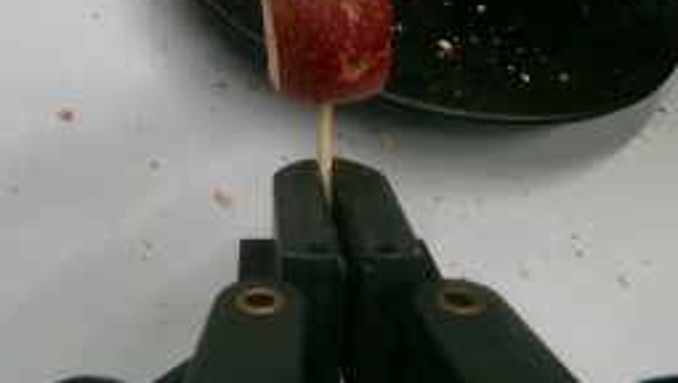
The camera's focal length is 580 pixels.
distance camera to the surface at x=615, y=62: 21.3 centimeters.
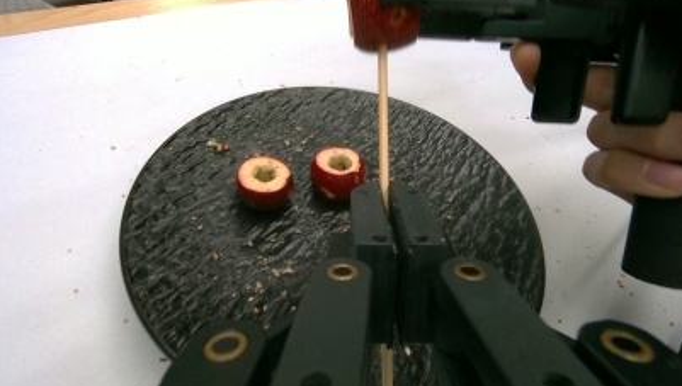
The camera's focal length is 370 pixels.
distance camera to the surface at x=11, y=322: 15.4 centimeters.
